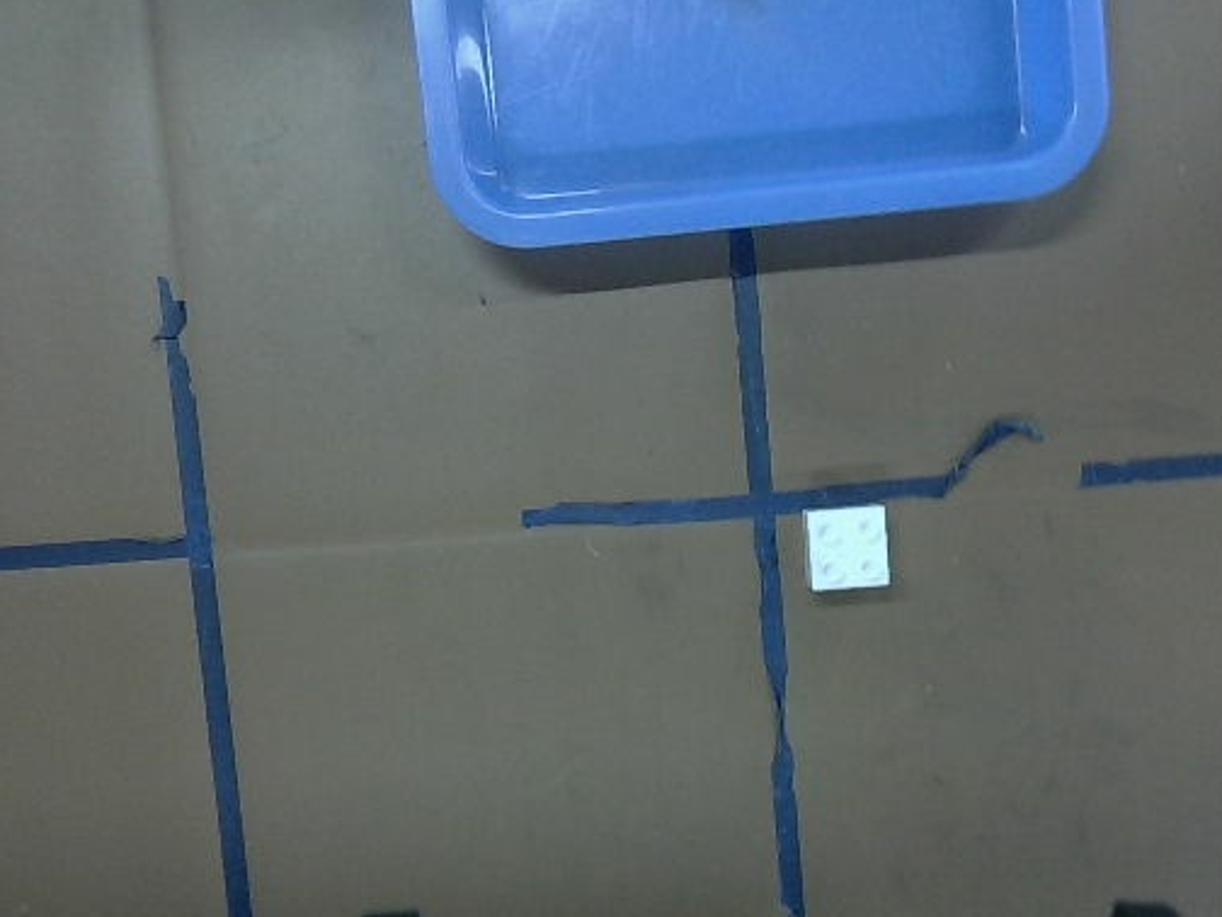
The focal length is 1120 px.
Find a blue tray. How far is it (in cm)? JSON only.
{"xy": [619, 90], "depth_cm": 46.4}
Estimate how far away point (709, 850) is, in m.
0.486
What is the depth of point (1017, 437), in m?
0.474
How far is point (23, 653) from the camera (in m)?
0.481
